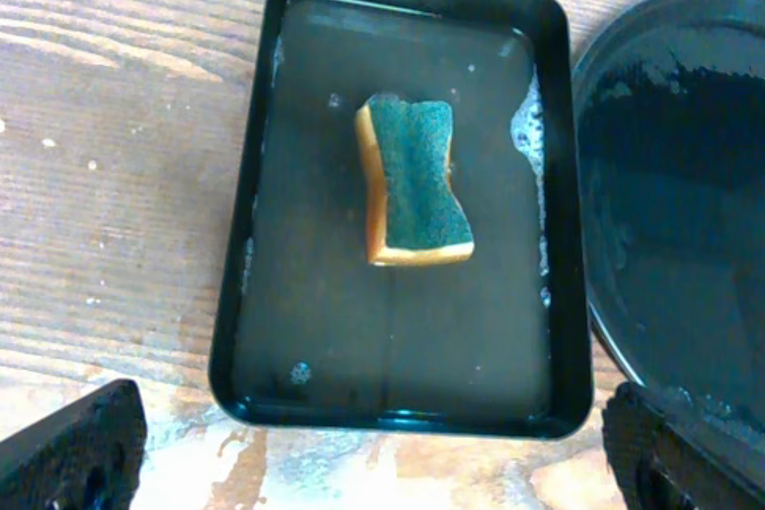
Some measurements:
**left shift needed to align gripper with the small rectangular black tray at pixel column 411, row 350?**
No.

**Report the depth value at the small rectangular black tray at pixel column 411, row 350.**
28.1 centimetres.

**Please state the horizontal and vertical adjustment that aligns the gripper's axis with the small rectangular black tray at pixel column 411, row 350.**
Right by 2.0 centimetres and down by 11.2 centimetres.

